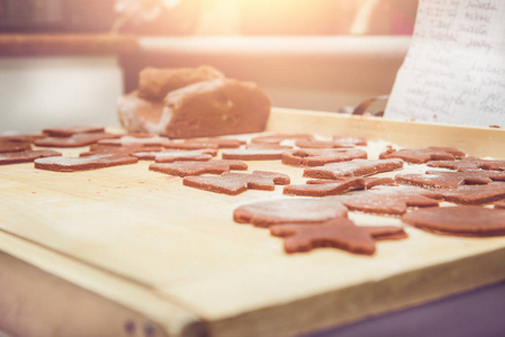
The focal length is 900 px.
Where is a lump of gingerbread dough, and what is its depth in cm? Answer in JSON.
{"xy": [215, 109], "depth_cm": 93.5}
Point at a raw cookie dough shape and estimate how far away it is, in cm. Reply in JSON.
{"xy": [335, 236], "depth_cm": 50.7}
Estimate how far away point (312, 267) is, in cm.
48.2
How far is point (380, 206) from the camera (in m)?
0.563
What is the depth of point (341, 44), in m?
1.104
